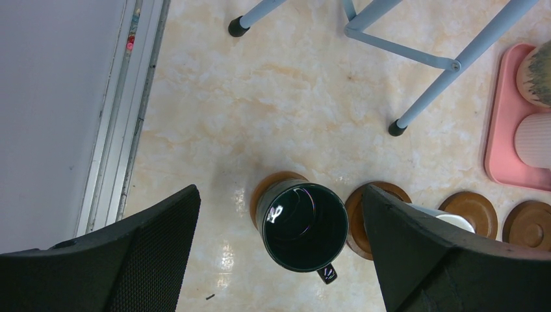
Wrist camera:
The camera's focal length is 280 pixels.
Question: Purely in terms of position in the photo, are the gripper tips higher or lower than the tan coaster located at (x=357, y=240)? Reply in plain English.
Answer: In the photo, the gripper tips appear higher than the tan coaster located at (x=357, y=240).

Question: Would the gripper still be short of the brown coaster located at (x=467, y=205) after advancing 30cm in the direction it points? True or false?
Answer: False

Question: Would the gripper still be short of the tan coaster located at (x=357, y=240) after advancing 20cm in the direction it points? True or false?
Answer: False

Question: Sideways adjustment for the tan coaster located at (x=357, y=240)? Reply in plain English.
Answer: The arm's lateral step to align the jaws with the tan coaster located at (x=357, y=240) is 0.103m to the right.

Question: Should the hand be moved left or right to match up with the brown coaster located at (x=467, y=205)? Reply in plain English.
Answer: From the hand's current position, the brown coaster located at (x=467, y=205) is to the right.

